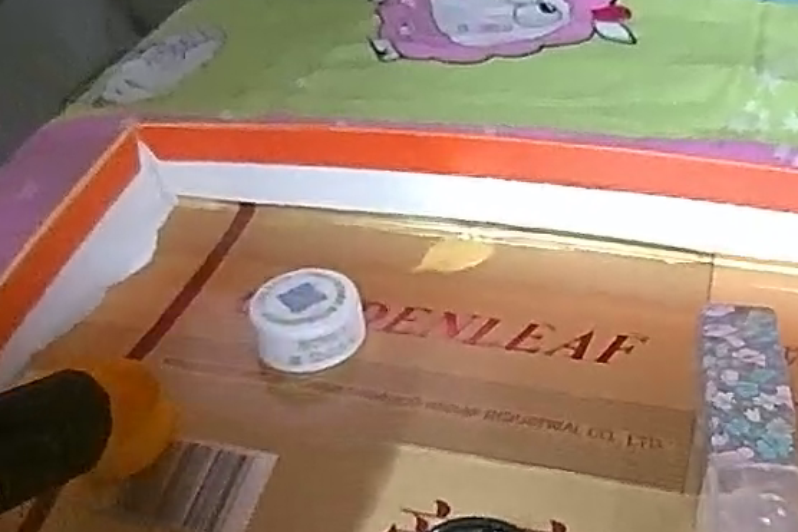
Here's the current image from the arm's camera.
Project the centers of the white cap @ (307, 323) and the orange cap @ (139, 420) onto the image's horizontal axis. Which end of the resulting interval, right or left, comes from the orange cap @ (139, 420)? Left
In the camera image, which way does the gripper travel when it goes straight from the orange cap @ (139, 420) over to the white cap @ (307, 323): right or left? Right
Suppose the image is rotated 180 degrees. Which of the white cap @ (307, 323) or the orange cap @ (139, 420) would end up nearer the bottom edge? The white cap
